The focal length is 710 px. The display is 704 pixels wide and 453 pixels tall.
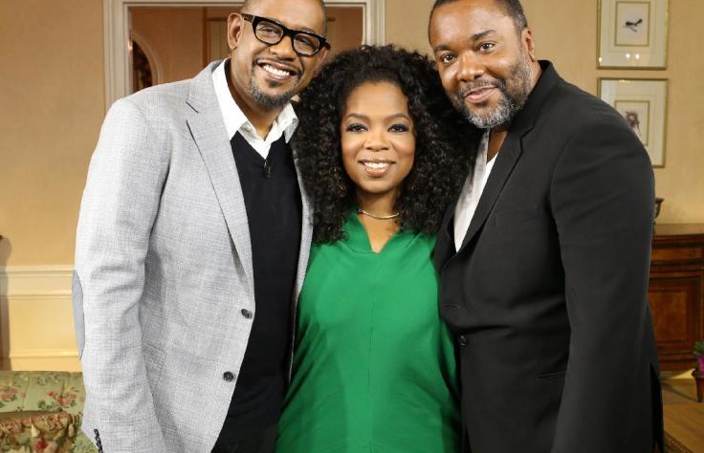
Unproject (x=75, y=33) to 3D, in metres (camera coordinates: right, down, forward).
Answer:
(-1.87, -1.30, 4.89)

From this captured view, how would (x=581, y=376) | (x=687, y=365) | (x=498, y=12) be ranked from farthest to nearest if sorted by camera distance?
(x=687, y=365), (x=498, y=12), (x=581, y=376)

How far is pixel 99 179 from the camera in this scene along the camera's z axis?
1426 mm

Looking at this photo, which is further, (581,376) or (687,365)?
(687,365)

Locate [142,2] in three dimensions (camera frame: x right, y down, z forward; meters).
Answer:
(-1.41, -1.51, 4.85)

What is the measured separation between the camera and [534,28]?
4883 mm

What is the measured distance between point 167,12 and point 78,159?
3.80 meters

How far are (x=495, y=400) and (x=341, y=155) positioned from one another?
737 millimetres

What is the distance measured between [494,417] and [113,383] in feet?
2.59

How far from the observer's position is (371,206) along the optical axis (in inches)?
73.8

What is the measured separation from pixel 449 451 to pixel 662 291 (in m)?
3.20

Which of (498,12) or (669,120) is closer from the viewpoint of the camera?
(498,12)

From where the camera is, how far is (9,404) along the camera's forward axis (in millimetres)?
2325

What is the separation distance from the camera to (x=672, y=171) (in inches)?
199

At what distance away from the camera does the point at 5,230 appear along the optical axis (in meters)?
5.04

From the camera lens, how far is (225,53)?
27.4 feet

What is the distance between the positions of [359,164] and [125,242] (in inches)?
23.9

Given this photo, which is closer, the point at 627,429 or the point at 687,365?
the point at 627,429

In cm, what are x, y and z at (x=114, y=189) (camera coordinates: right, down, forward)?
(-47, -7, 142)

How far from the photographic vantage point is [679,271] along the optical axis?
447 centimetres

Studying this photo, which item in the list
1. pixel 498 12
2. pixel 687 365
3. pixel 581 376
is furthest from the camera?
pixel 687 365

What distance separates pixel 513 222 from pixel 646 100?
161 inches

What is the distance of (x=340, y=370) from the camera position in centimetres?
175
